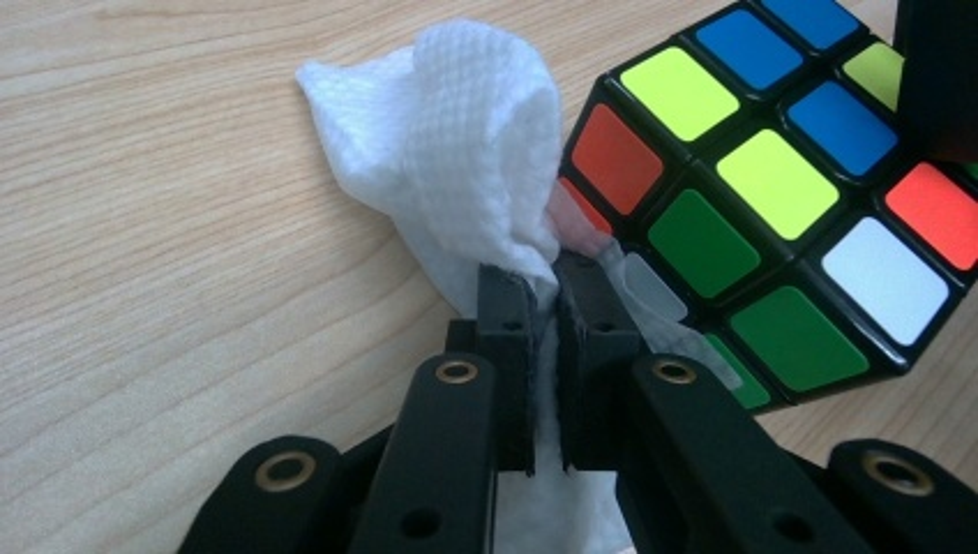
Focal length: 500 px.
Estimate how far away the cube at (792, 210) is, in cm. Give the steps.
Physical size ~ 5.8 cm
Endpoints: (673, 35), (903, 373)
Apparent size = sqrt((903 - 673)**2 + (373 - 35)**2) = 409 px
Depth = focal length * physical size / apparent size = 500 * 5.8 / 409 = 7.1 cm
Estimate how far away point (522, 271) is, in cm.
7.5
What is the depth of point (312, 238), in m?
0.116
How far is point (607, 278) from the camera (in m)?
0.080
